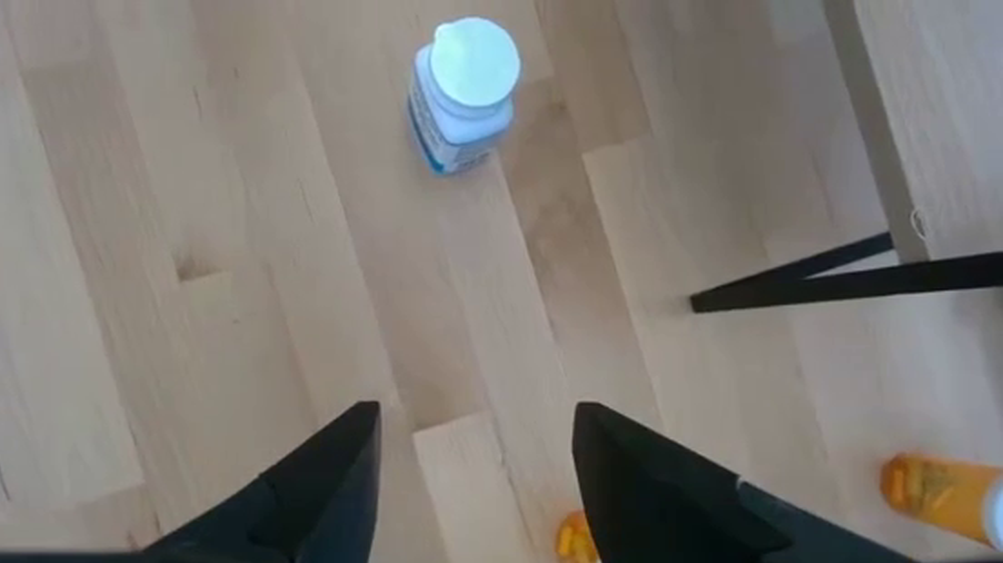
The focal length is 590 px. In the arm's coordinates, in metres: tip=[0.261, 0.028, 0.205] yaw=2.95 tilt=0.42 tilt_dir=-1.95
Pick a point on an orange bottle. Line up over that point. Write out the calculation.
Orange bottle: pixel (943, 491)
Spot straight below the gripper: (407, 377)
Gap right in the image: about 0.292 m
Gap up in the image: about -0.063 m
Image right, in the arm's axes = (cos(yaw), sin(yaw)) = (cos(2.95), sin(2.95)) = (-0.982, 0.190)
Image up, in the arm's axes = (-sin(yaw), cos(yaw)) = (-0.190, -0.982)
Move = gap right * image right + gap up * image up = 0.292 * (-0.982, 0.190) + (-0.063) * (-0.190, -0.982) = (-0.275, 0.117) m
Goal = tip + move = (0.261, 0.028) + (-0.275, 0.117) = (-0.014, 0.145) m
Distance to move = sqrt((-0.275)^2 + 0.117^2) = 0.299 m
Lined up to begin with (within 0.02 m)? 0.299 >= 0.02, so no
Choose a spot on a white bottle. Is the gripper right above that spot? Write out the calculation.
White bottle: pixel (467, 66)
Spot straight below the gripper: (407, 377)
Gap right in the image: about 0.020 m
Gap up in the image: about 0.133 m
Image right, in the arm's axes = (cos(yaw), sin(yaw)) = (cos(2.95), sin(2.95)) = (-0.982, 0.190)
Image up, in the arm's axes = (-sin(yaw), cos(yaw)) = (-0.190, -0.982)
Move = gap right * image right + gap up * image up = 0.020 * (-0.982, 0.190) + 0.133 * (-0.190, -0.982) = (-0.045, -0.127) m
Goal = tip + move = (0.261, 0.028) + (-0.045, -0.127) = (0.216, -0.099) m
Distance to move = sqrt((-0.045)^2 + (-0.127)^2) = 0.135 m
Lined up (within 0.02 m)? 0.135 >= 0.02, so no
